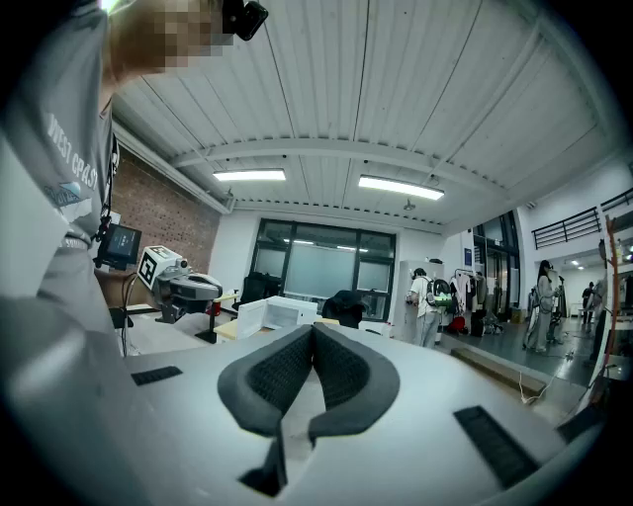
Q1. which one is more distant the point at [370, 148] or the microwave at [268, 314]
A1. the point at [370, 148]

